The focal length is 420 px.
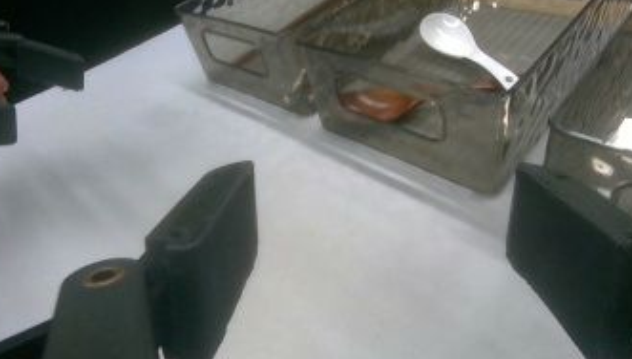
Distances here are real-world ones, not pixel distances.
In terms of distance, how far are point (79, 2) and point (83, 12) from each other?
0.012 m

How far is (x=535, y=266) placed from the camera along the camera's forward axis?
8.6cm

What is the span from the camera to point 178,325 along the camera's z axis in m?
0.071

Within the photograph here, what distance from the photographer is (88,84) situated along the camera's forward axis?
1.583 ft

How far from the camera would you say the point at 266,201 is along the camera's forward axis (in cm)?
29.0

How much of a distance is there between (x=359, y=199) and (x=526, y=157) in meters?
0.112

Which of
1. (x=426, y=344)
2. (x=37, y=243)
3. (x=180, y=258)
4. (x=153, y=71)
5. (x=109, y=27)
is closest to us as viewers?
(x=180, y=258)

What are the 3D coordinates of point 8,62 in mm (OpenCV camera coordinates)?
(-195, -75, 274)

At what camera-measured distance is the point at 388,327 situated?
20.8 cm

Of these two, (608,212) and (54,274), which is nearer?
(608,212)

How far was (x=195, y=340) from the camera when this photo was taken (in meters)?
0.072

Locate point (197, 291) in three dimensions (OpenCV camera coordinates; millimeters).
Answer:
(-19, 18, 69)

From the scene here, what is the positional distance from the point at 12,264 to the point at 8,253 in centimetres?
1.4

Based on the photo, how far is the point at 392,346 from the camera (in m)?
0.200

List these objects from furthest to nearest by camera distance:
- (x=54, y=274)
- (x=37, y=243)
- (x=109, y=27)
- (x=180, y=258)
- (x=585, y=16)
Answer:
(x=109, y=27), (x=37, y=243), (x=54, y=274), (x=585, y=16), (x=180, y=258)

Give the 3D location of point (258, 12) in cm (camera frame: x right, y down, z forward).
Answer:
(-6.2, -18.3, 45.1)

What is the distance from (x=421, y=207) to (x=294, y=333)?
10.5cm

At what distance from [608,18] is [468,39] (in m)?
0.105

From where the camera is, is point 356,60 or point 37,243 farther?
point 37,243

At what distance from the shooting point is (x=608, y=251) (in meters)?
0.065

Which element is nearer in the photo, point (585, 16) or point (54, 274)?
point (585, 16)

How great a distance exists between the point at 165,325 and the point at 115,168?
320 mm

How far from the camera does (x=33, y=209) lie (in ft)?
1.116
